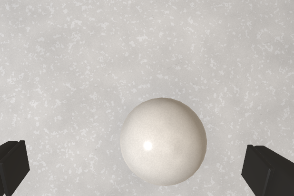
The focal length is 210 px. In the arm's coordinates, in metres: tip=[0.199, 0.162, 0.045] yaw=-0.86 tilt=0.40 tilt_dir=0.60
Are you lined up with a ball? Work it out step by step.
Ball: at (163, 141)
Spot straight below the gripper: (132, 143)
Offset right in the picture ~ 0.020 m
Offset up in the picture ~ 0.003 m
Picture right, in the arm's axes = (cos(yaw), sin(yaw)) = (cos(-0.86), sin(-0.86)) = (0.652, -0.758)
Picture up, in the arm's axes = (-sin(yaw), cos(yaw)) = (0.758, 0.652)
Move = offset right * picture right + offset up * picture up = 0.020 * (0.652, -0.758) + 0.003 * (0.758, 0.652) = (0.015, -0.013) m
New position = tip + move = (0.199, 0.162) + (0.015, -0.013) = (0.214, 0.149) m
Distance to move = sqrt(0.015**2 + (-0.013)**2) = 0.01985 m
Lined up (within 0.02 m)? 0.01985 < 0.02, so yes
